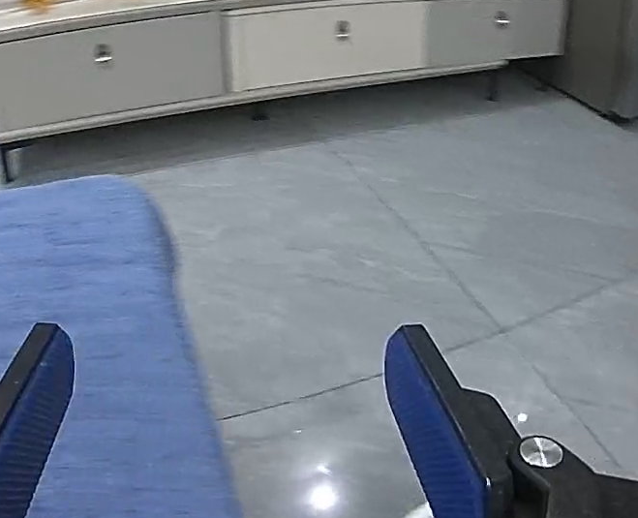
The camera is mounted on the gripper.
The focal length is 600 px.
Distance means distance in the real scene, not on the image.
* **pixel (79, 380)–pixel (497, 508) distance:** 28 centimetres
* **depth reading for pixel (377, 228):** 126 centimetres
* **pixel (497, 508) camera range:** 8 centimetres
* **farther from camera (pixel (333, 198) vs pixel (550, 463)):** pixel (333, 198)
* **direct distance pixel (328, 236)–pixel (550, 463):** 115 centimetres
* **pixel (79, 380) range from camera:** 31 centimetres
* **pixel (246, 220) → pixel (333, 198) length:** 21 centimetres
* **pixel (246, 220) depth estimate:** 126 centimetres
